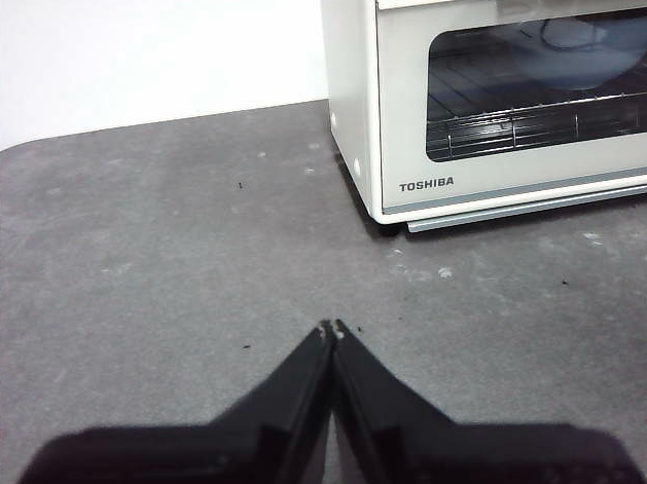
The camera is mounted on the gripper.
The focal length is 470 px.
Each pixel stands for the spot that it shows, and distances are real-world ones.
The point at 462,280 and the point at 434,264 sit about 1.0 inches from each other.
When the point at 339,431 and the point at 18,334 are compared by distance to the camera, the closer is the point at 339,431.
The estimated distance from the point at 59,332 to the point at 221,444 is 12.8 inches.
Measured from the camera, the point at 221,444 is 2.1 inches away.
In this image, the depth of the point at 59,332 is roughly 12.9 inches.
The point at 248,194 has a depth from the camera of 19.0 inches.
